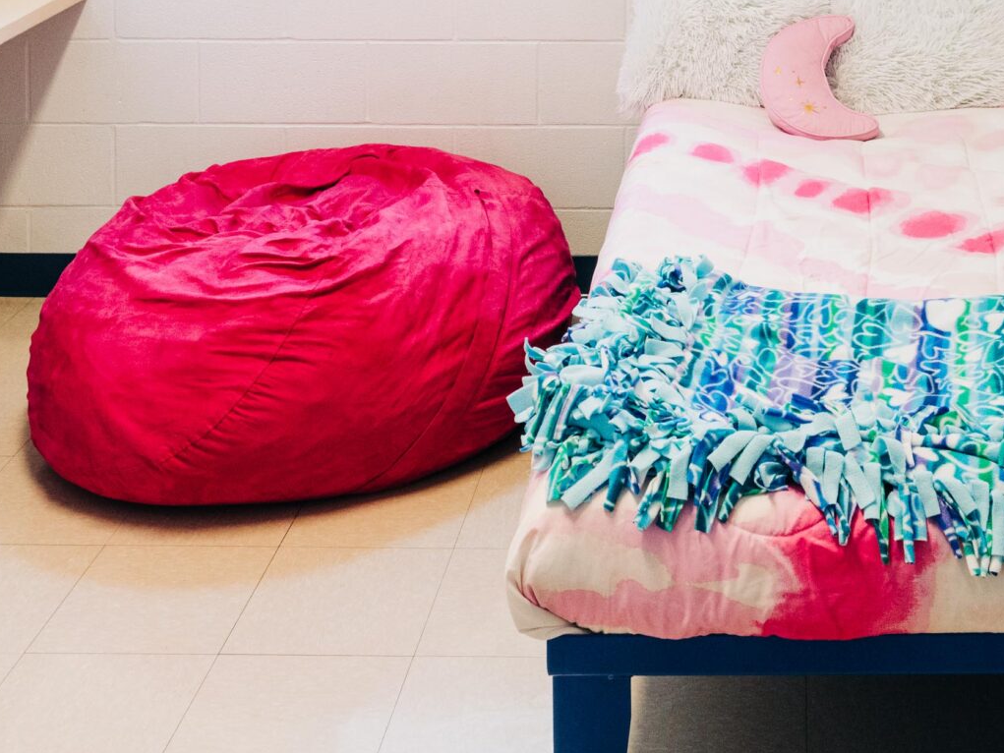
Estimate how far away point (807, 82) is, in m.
3.82
